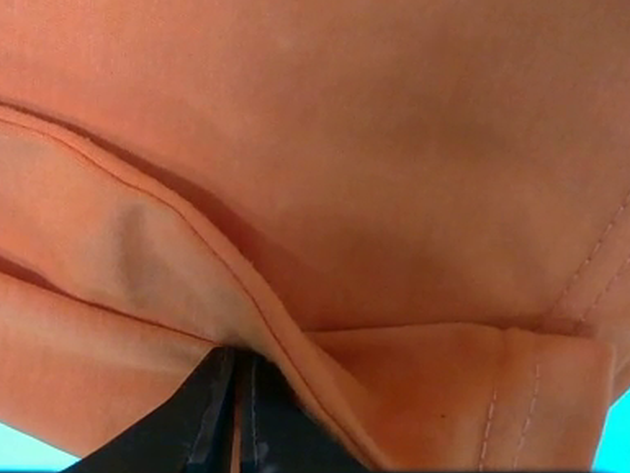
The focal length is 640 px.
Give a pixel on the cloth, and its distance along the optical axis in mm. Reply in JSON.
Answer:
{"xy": [282, 92], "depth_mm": 119}

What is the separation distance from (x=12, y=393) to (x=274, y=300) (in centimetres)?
7.8

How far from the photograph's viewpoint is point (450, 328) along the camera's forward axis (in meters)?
0.133

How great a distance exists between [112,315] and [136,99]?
0.049m

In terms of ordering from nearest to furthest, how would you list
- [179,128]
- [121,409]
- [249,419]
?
[249,419] < [179,128] < [121,409]

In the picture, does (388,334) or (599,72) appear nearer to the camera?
(599,72)

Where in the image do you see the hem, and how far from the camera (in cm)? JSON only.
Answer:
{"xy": [259, 306], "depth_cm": 13.1}

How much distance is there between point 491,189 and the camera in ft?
0.391

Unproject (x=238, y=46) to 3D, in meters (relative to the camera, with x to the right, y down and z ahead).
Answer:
(-0.014, -0.034, 0.117)

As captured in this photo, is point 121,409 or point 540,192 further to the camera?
point 121,409

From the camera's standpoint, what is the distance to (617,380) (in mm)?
130

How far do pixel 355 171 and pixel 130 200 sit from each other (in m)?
0.046

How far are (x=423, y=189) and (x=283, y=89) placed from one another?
31 millimetres

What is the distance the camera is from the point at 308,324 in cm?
13.8

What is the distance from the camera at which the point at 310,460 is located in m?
0.083

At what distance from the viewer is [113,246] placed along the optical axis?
13.5cm

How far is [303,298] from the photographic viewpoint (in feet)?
0.445

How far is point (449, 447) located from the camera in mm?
135

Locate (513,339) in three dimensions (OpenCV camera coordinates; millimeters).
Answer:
(40, 21, 130)
